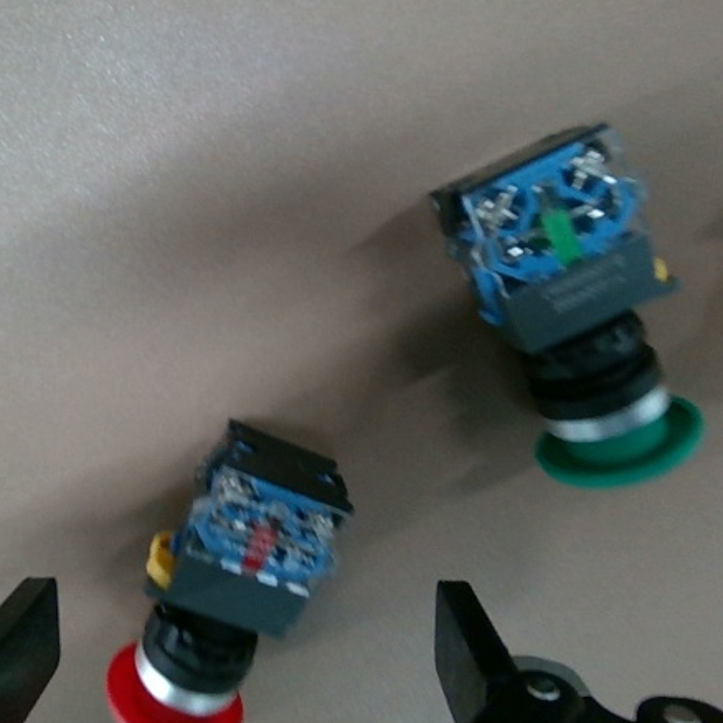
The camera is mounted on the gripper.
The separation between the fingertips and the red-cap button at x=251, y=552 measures 0.8 in.
